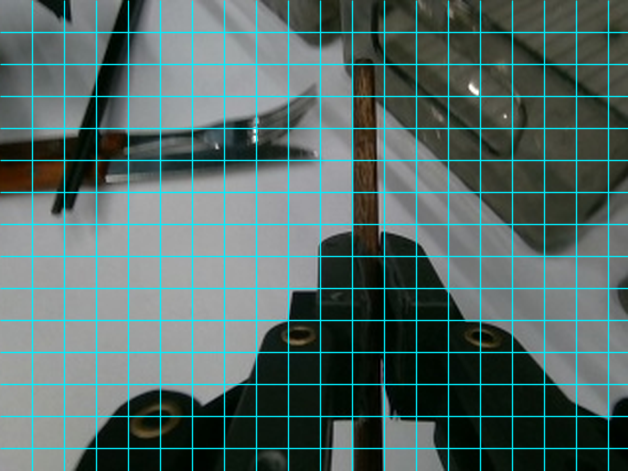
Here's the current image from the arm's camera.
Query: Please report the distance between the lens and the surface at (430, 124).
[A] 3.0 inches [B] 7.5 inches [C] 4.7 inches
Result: B
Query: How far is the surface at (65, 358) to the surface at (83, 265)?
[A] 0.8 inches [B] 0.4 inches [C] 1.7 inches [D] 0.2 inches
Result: C
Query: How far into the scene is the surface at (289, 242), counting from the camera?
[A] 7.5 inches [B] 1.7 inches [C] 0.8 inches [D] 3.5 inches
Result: A
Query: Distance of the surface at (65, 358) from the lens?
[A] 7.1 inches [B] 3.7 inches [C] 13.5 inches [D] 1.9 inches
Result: A
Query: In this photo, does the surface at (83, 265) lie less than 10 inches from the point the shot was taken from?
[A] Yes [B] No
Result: A
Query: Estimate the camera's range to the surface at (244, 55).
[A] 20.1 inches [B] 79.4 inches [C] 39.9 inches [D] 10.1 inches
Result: D
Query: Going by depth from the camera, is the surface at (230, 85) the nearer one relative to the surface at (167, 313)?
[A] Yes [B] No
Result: B
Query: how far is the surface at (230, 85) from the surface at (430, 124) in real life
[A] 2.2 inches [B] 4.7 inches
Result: B
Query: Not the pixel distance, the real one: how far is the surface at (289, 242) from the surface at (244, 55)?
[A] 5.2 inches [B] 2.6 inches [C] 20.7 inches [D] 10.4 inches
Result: A
